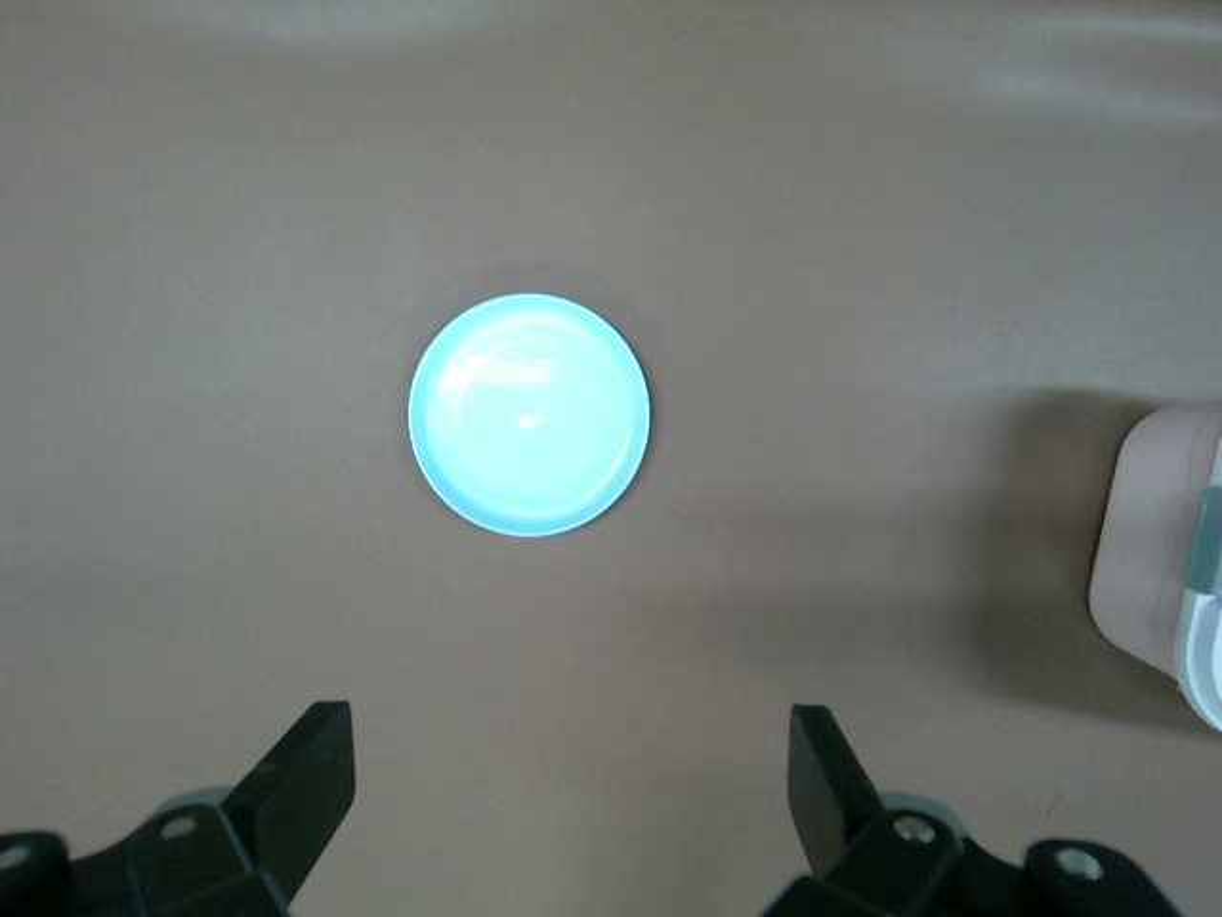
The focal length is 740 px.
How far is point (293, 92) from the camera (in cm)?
57.5
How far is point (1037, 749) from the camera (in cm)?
59.7
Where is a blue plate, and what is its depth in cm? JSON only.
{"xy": [527, 409], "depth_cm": 58.0}
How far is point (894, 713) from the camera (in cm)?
59.7
